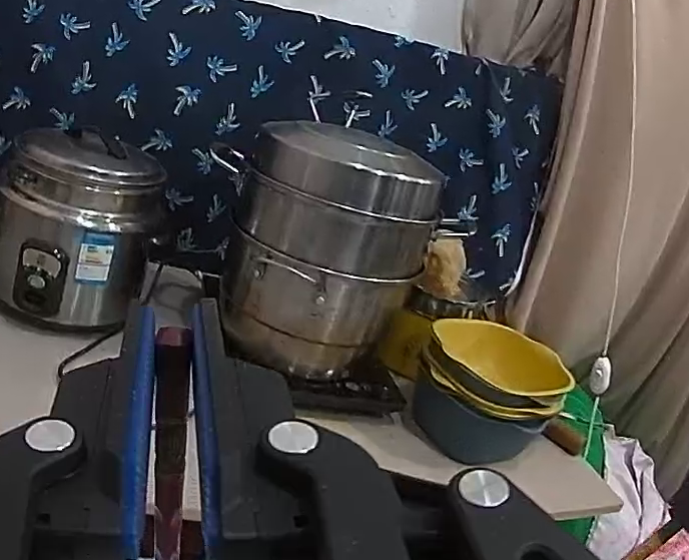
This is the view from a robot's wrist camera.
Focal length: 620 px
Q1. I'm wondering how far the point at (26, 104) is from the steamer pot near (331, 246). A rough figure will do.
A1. about 61 centimetres

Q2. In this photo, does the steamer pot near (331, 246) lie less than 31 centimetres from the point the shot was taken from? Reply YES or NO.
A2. NO

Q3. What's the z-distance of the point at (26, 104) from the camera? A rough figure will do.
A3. about 93 centimetres

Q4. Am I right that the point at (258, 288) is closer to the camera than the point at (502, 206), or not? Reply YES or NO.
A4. YES

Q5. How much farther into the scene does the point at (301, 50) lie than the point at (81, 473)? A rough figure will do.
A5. about 96 centimetres

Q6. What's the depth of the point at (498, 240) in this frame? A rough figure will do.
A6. about 117 centimetres

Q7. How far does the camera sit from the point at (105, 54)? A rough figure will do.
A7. about 93 centimetres

